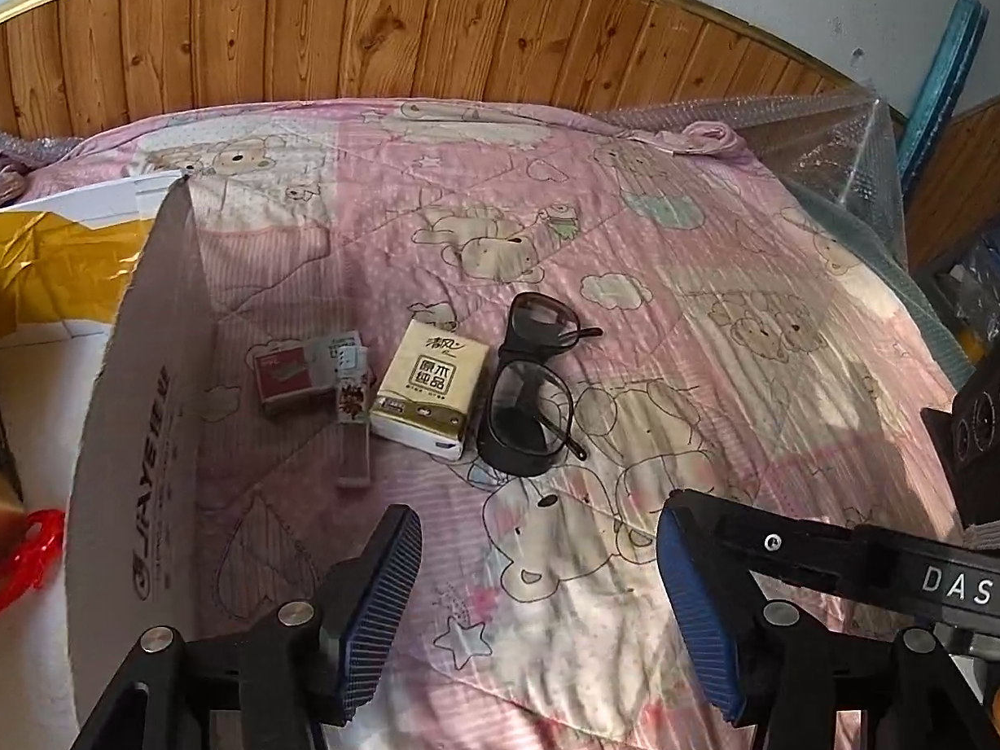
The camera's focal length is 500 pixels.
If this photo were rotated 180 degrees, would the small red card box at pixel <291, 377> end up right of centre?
yes
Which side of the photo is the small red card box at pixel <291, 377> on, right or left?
left
